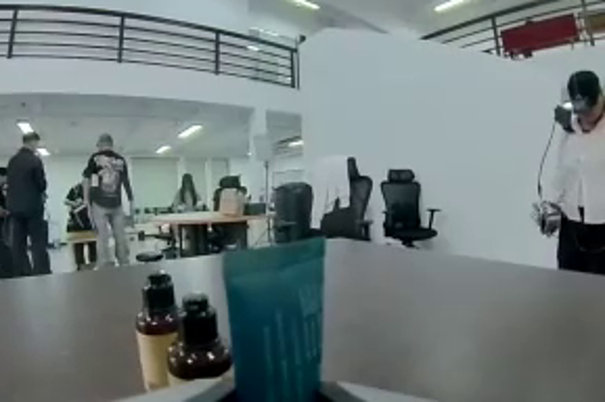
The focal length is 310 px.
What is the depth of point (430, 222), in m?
3.520
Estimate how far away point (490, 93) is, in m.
2.913
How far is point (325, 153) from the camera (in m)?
4.840
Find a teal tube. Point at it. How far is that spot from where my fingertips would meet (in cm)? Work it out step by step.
Where the fingertips would meet: at (263, 378), depth: about 10.7 cm
Teal tube: at (275, 367), depth: about 9.0 cm
Forward = object depth - fingertip depth = 9.0 - 10.7 = -1.7 cm
Right of the fingertips: about 0.5 cm
Down from the fingertips: about -1.2 cm
Distance = sqrt(forward^2 + right^2 + down^2) = sqrt((-1.7)^2 + 0.5^2 + (-1.2)^2) = 2.1 cm
